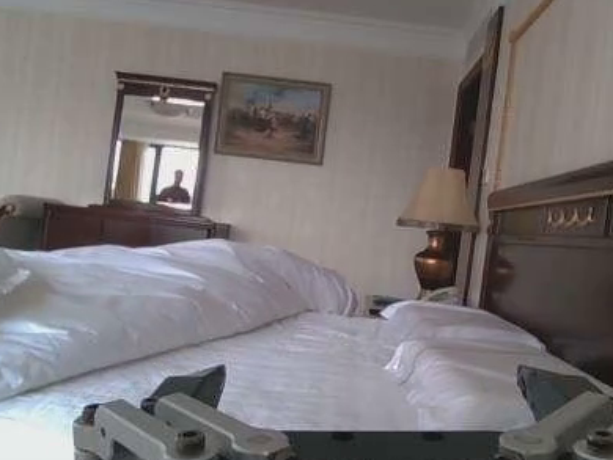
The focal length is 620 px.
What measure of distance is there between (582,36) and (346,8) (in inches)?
101.30

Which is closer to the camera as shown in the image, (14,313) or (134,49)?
(14,313)

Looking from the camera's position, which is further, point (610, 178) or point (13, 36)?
point (13, 36)

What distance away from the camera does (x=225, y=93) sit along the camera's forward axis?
454.8cm

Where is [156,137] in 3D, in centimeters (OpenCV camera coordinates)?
(-108.4, -67.3, 454.5)

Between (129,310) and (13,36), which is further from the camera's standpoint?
(13,36)

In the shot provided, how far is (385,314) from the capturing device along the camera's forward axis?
253.4 centimetres

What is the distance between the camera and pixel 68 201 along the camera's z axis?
182.37 inches

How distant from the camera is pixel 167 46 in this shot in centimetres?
458.6

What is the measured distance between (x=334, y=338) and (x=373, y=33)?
3061mm

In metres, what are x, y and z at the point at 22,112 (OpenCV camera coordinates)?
(-2.086, -0.870, 4.655)

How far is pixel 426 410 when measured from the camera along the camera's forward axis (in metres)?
1.134

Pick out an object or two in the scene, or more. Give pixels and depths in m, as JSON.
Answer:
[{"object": "bed", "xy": [304, 390], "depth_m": 1.358}]

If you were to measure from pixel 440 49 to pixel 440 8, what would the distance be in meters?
0.429

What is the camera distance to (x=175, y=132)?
14.885ft

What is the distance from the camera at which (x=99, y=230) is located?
4.122 metres

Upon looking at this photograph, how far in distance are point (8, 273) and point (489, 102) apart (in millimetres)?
2701

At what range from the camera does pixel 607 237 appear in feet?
4.882
